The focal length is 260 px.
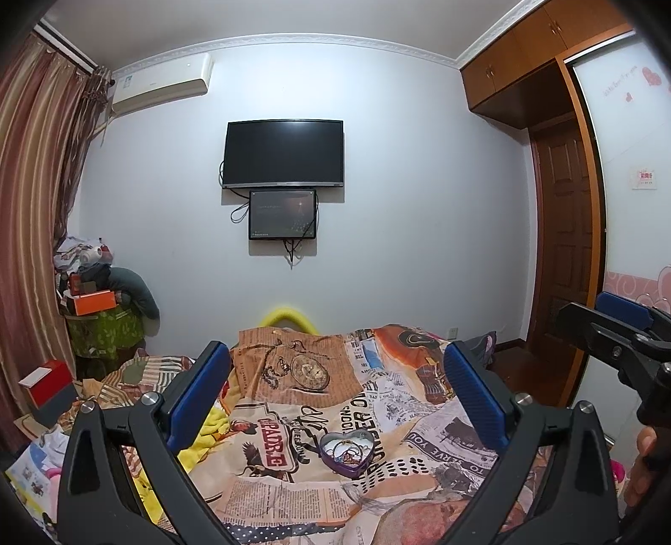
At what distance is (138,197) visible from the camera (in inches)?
53.39

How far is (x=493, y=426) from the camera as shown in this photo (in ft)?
0.213

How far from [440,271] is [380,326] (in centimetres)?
57.5

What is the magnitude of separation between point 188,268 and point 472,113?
2.440m

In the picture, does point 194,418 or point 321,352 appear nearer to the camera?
point 194,418

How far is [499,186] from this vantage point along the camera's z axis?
1730 mm

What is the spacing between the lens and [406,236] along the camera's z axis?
5.440 feet

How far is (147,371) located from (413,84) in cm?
242.2

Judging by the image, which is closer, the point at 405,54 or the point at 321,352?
the point at 321,352

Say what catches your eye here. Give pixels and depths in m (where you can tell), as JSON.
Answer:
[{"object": "heart-shaped tin", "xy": [346, 452], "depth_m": 0.379}, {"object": "bed", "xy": [294, 497]}]

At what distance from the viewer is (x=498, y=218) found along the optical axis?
1759 mm

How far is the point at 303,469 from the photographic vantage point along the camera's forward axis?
365 millimetres

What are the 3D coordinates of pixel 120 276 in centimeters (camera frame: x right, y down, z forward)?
(-127.8, 3.0, 115.2)

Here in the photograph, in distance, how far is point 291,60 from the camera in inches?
54.25

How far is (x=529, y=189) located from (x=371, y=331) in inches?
79.54

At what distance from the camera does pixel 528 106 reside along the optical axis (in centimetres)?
126.4

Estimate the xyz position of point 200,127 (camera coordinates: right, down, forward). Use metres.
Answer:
(-0.901, -0.963, 1.367)

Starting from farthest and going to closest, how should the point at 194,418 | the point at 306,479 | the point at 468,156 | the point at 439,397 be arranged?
the point at 468,156 → the point at 439,397 → the point at 306,479 → the point at 194,418
